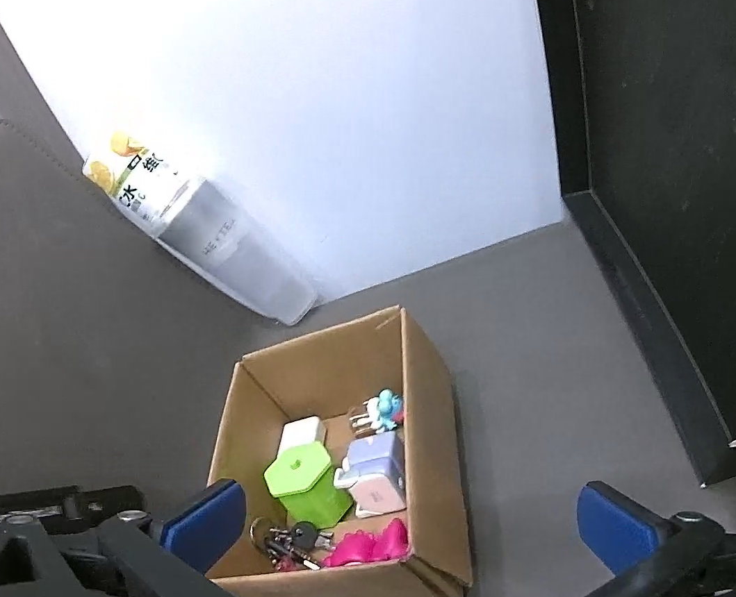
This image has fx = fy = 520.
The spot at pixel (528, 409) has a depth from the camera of 0.393 m.
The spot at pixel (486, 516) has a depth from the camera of 0.343 m.
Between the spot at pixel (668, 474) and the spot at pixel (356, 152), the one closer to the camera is the spot at pixel (668, 474).
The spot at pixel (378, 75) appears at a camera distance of 0.478 m.
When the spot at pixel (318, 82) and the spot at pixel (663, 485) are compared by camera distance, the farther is the spot at pixel (318, 82).
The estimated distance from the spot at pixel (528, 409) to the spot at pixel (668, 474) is 0.125 m.
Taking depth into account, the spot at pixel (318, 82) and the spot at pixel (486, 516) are 0.420 m apart.
